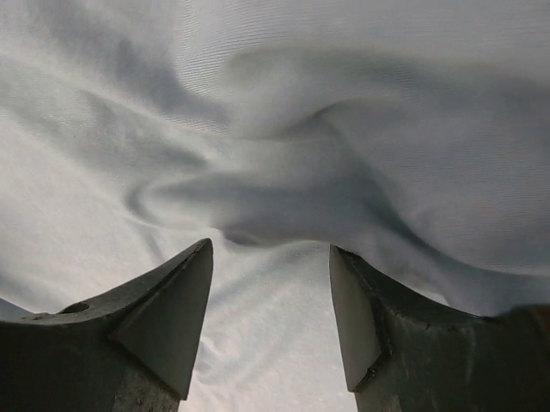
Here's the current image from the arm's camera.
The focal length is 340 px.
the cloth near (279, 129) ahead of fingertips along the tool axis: 0.8 in
